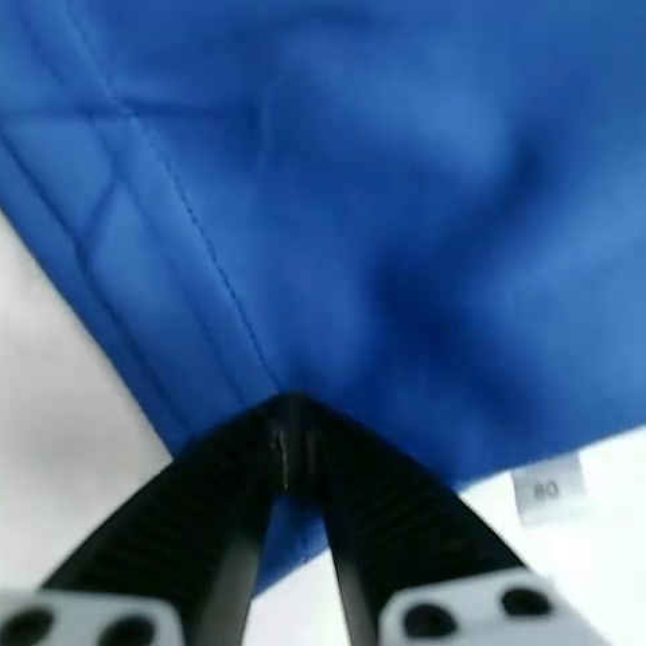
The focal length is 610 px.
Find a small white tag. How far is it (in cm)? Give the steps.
Position in the image: (549, 487)
Edge pixels: (515, 499), (583, 481)
Size in the image = sqrt((583 - 515)**2 + (499 - 481)**2) = 70 px
Physical size ~ 1.6 cm
Depth = focal length * physical size / size in the image = 610 * 1.6 / 70 = 13.9 cm
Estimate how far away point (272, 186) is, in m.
0.127
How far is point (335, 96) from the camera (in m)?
0.121
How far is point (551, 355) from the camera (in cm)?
13.1
